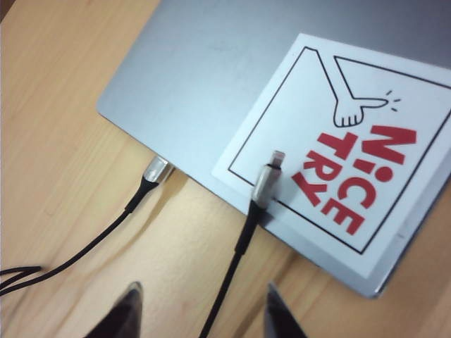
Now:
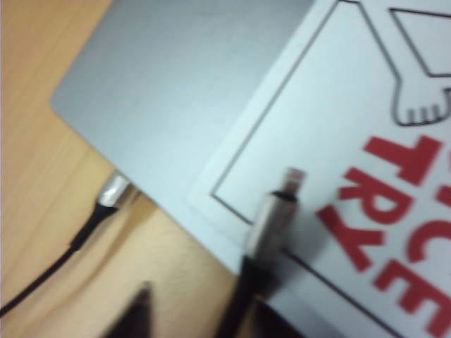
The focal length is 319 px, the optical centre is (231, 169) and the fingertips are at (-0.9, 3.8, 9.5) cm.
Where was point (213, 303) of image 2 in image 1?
[229, 240]
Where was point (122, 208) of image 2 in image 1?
[160, 183]
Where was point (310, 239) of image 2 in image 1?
[288, 191]
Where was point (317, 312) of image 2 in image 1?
[293, 228]
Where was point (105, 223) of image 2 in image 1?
[148, 194]
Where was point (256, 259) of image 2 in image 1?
[258, 201]
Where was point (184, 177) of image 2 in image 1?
[208, 159]
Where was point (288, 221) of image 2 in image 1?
[276, 180]
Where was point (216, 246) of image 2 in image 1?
[232, 200]
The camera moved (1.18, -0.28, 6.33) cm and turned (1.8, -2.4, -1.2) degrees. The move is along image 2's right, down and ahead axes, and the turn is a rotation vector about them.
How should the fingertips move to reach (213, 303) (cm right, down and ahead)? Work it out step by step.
Same point in image 1: (229, 240)
Lens distortion: small
With the camera's turn undone = (229, 240) rotated by (-1.8, 2.4, 1.2) degrees = (241, 251)
Disparity in y = 251 - 303 = -52 px
Pixels from centre = 251 - 169 = 82 px
Depth = (focal length * move down - pixels from centre * move ahead) / disparity = (319 * (-0.28) - 82 * 6.33) / (-52) = (-89.32 - 519.06) / (-52) = -608.38 / (-52) = 11.7 cm
Right of the camera = (x - centre x) * depth / focal length = (213 - 231) * 11.7 / 319 = -0.7 cm
Down from the camera = (y - centre y) * depth / focal length = (303 - 169) * 11.7 / 319 = 4.9 cm
From the fingertips = (right, down, depth) - fingertips = (-0.7, 4.9, 11.7) - (-0.9, 3.8, 9.5) = (0.2, 1.1, 2.2) cm
Would closing now pinch that exact spot? no
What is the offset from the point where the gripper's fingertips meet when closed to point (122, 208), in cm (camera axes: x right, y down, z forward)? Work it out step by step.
Same point in image 1: (160, 183)
Lens distortion: small
With the camera's turn undone = (160, 183) rotated by (-1.8, 2.4, 1.2) degrees = (173, 192)
Disparity in x = 173 - 122 = 51 px
Pixels from centre = 173 - 231 = -58 px
Depth = (focal length * move right - pixels from centre * move ahead) / disparity = (319 * 1.18 - (-58) * 6.33) / 51 = (376.42 - (-367.14)) / 51 = 743.56 / 51 = 14.6 cm
Right of the camera = (x - centre x) * depth / focal length = (122 - 231) * 14.6 / 319 = -5.0 cm
Down from the camera = (y - centre y) * depth / focal length = (208 - 169) * 14.6 / 319 = 1.8 cm
From the fingertips = (right, down, depth) - fingertips = (-5.0, 1.8, 14.6) - (-0.9, 3.8, 9.5) = (-4.1, -2.0, 5.1) cm
Would closing now pinch that exact spot? no
